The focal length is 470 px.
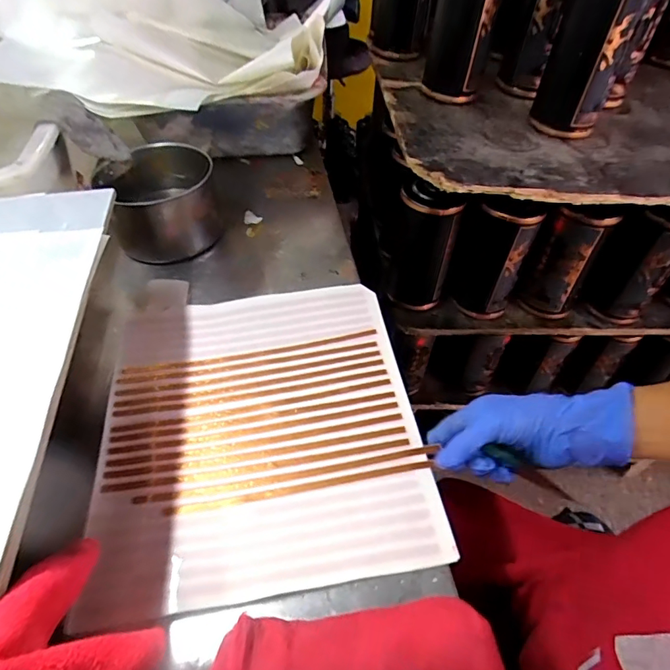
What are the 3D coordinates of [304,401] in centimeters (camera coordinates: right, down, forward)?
(-2.8, 6.2, 43.5)

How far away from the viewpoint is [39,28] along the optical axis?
2.203 ft

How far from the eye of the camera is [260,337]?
48.8cm

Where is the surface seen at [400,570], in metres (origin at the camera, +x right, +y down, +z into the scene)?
(0.047, 0.169, 0.336)

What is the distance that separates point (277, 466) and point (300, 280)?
0.237m

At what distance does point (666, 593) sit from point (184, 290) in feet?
1.631

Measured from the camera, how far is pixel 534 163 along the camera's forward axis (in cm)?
52.7

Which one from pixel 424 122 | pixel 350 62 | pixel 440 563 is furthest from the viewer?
pixel 350 62

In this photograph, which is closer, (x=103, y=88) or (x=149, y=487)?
(x=149, y=487)

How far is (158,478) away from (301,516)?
12.5 cm

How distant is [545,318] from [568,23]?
351 mm

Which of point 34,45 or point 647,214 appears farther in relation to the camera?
point 34,45

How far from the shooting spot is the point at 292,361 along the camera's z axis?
1.541 ft

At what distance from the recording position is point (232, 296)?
54.2cm

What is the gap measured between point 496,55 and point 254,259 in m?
0.562

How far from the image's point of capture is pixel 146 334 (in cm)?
49.1

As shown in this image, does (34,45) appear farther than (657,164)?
Yes

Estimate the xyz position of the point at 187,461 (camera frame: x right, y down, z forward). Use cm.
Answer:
(-12.5, 10.8, 39.8)

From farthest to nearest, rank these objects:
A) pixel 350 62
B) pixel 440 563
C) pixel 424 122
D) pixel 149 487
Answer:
pixel 350 62 → pixel 424 122 → pixel 149 487 → pixel 440 563

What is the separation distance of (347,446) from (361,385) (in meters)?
0.065

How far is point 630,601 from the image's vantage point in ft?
0.892

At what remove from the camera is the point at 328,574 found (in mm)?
334

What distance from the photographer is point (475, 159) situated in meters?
0.531
